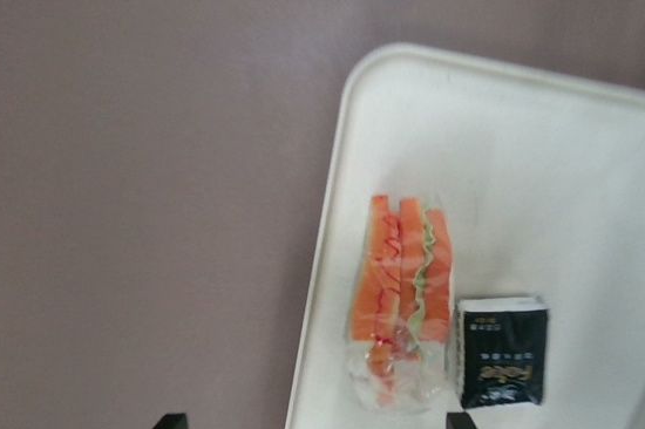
Question: depth from camera for the cream-beige tray at [556, 157]
Roughly is fine.
Answer: 0.27 m

Question: Would a ruler show the small black box at [500, 349] as wider than 0.11 m? Write 1 for yes and 0 for no.
Answer: 0

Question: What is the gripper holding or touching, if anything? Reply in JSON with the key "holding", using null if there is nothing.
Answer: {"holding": null}

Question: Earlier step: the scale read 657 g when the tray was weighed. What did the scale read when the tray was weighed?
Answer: 657 g

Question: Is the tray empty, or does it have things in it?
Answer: The tray has things in it.

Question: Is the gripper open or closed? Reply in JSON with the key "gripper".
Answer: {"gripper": "open"}

